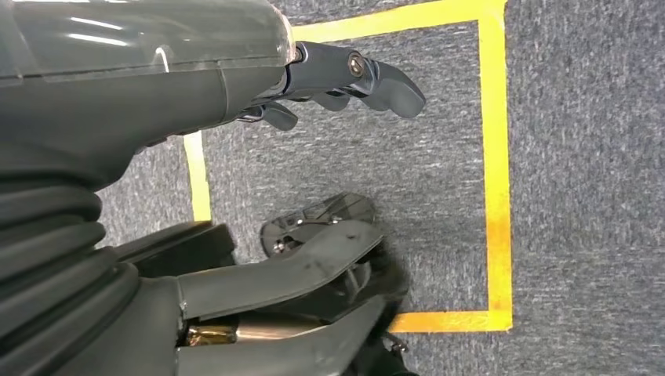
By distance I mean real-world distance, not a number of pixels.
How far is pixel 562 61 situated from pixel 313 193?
7.41 inches

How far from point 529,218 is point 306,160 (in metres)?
0.162

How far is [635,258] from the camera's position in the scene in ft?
0.715

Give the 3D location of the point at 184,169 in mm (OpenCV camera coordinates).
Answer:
(-123, -18, 277)

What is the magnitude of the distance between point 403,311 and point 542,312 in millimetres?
95

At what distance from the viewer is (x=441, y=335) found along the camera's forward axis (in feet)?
0.818

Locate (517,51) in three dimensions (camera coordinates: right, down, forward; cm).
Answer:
(11.9, -9.1, 21.8)

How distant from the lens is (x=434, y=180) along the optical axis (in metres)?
0.238

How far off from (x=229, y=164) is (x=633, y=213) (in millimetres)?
284

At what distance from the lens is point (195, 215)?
279mm

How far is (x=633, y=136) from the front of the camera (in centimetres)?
21.1

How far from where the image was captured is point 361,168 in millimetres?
248

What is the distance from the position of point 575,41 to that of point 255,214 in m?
0.250

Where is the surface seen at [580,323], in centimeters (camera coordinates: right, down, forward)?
(16.9, 9.1, 22.9)

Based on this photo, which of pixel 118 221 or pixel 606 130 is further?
pixel 118 221

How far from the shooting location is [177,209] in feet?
0.928

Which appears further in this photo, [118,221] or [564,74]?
[118,221]

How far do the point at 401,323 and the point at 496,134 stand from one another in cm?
15.3

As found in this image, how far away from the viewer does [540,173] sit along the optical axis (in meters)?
0.224

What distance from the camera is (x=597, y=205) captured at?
0.718 feet
